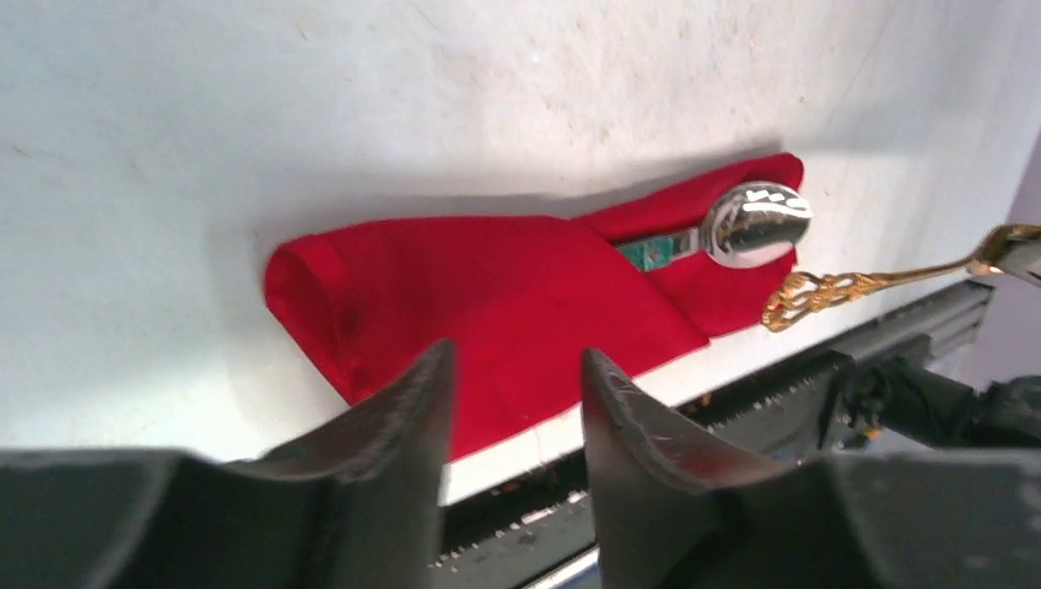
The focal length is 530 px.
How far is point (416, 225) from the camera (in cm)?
15.6
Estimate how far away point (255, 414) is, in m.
0.159
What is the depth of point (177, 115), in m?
0.125
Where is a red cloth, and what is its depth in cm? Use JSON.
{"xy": [518, 285], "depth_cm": 17.3}
